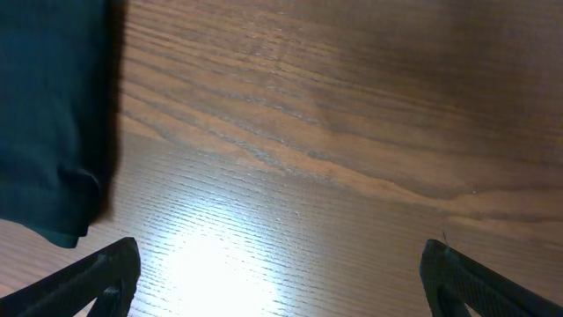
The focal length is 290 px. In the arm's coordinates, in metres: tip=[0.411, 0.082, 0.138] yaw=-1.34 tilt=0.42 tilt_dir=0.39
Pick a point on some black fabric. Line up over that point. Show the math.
Black fabric: at (55, 31)
Going straight down, the gripper lands at: (292, 196)
Offset right in the picture ~ -0.208 m
Offset up in the picture ~ 0.142 m
Picture right, in the arm's axes = (cos(yaw), sin(yaw)) = (cos(-1.34), sin(-1.34)) = (0.229, -0.973)
Picture up, in the arm's axes = (-sin(yaw), cos(yaw)) = (0.973, 0.229)
Move = offset right * picture right + offset up * picture up = -0.208 * (0.229, -0.973) + 0.142 * (0.973, 0.229) = (0.091, 0.235) m
Target = tip + move = (0.411, 0.082) + (0.091, 0.235) = (0.502, 0.317) m
Distance to move = sqrt(0.091**2 + 0.235**2) = 0.252 m
Lined up before moving (within 0.02 m)? 0.252 >= 0.02, so no
